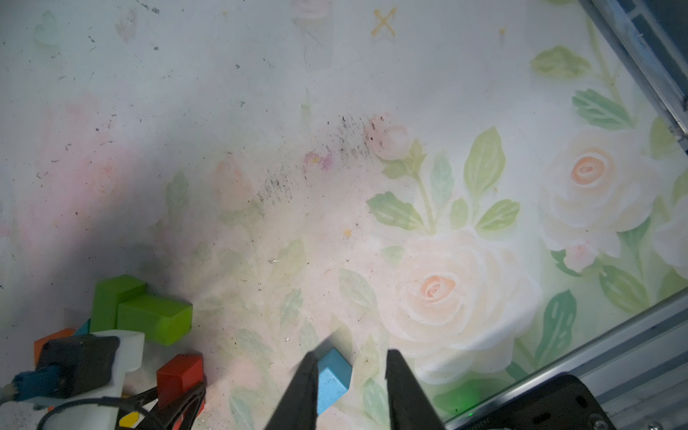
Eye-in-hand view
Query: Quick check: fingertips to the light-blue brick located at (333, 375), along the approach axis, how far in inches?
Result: 2.9 inches
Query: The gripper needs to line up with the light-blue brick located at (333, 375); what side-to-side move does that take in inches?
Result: 0.4 inches left
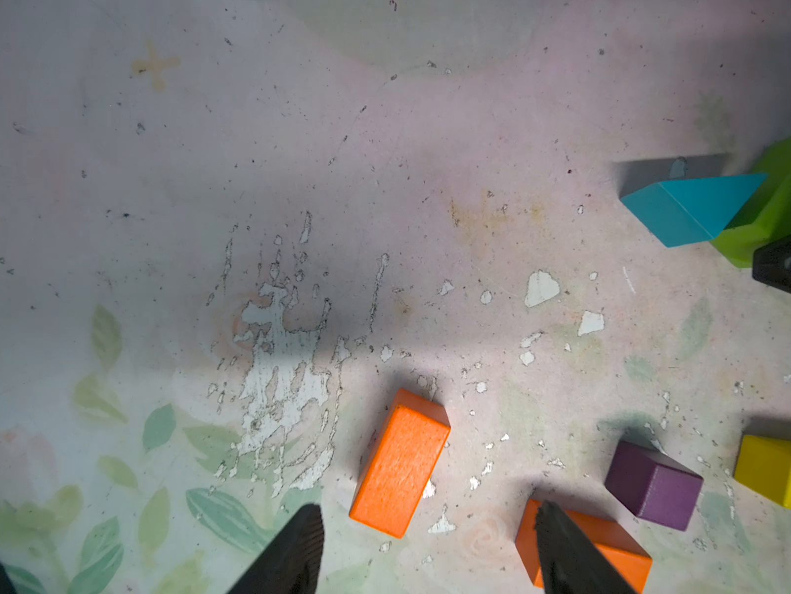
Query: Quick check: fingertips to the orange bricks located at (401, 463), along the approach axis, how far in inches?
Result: 1.9 inches
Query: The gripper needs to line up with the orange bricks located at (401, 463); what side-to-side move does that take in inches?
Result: 0.6 inches left
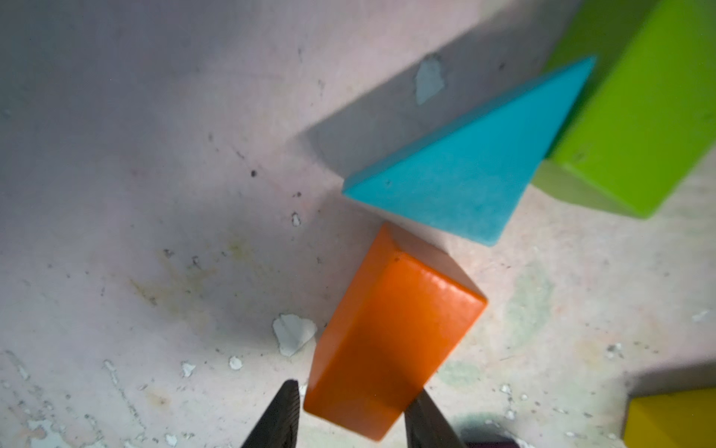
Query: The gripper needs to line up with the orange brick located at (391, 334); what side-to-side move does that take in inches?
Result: 0.4 inches right
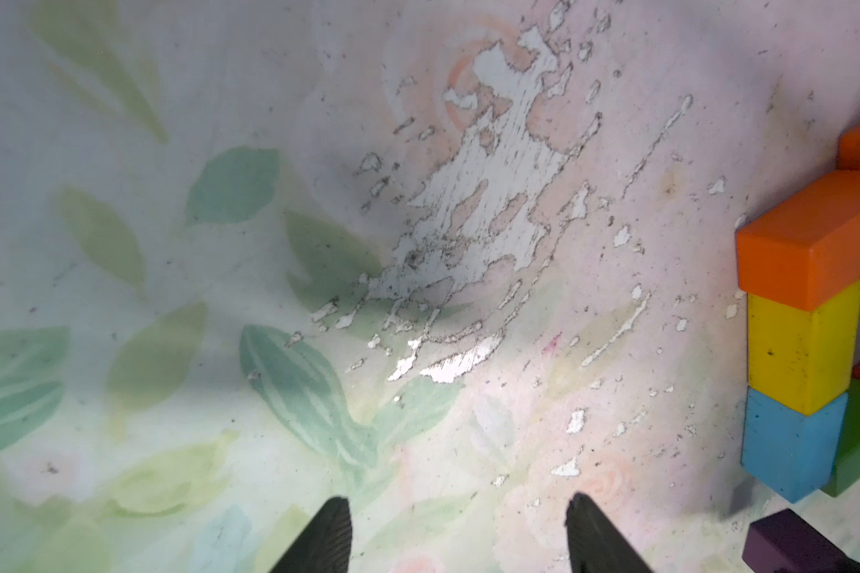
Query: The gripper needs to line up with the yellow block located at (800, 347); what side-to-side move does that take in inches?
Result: 5.8 inches right
